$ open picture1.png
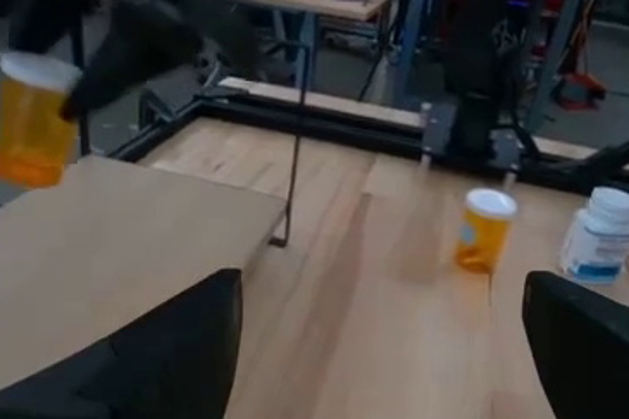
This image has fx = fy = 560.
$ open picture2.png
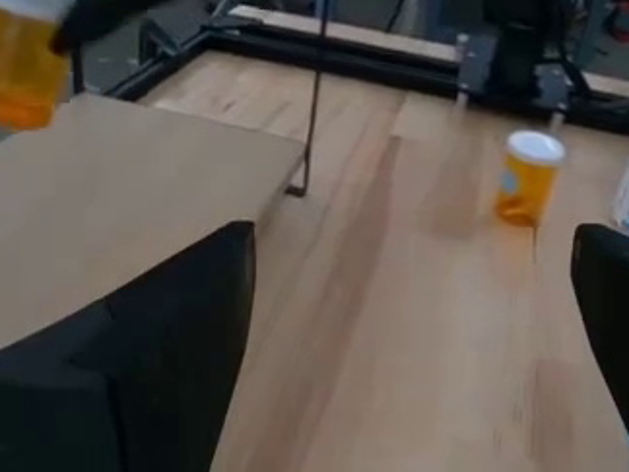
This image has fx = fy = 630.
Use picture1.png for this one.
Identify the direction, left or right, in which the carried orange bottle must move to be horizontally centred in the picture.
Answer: right
